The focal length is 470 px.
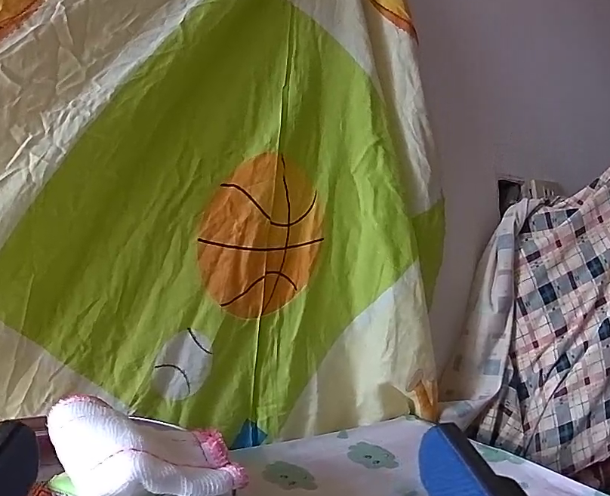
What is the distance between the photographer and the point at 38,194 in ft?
1.14

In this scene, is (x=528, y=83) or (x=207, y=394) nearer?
(x=207, y=394)

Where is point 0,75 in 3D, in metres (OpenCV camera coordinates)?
(-0.264, -0.165, 0.330)

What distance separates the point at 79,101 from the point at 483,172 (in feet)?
1.75

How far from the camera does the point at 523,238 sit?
1.922 ft

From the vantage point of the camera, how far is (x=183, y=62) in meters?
0.41

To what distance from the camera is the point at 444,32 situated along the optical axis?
0.61 m

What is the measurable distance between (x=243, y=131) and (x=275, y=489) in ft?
1.12

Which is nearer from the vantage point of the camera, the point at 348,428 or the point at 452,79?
the point at 348,428

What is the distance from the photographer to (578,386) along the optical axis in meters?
0.51

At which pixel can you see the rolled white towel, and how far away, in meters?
[140,463], 0.211 meters

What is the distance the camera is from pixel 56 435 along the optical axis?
25.0 centimetres

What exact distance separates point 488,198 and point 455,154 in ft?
0.29

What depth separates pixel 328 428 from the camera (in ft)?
1.62

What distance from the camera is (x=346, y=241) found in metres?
0.50

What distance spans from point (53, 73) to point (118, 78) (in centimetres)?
6.3

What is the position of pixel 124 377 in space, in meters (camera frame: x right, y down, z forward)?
(-0.170, 0.122, 0.404)
